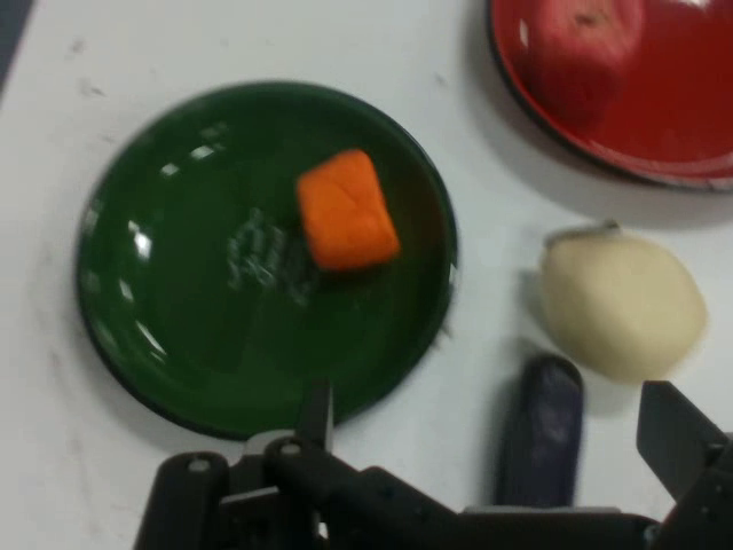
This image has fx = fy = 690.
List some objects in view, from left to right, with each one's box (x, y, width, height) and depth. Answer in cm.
- green plate: [77, 82, 380, 357], 42.5 cm
- orange block: [297, 150, 103, 120], 38.2 cm
- red plate: [489, 0, 244, 190], 45.2 cm
- dark purple eggplant: [495, 354, 89, 154], 35.3 cm
- red apple: [528, 0, 117, 124], 40.8 cm
- pale yellow fruit: [541, 227, 167, 156], 35.0 cm

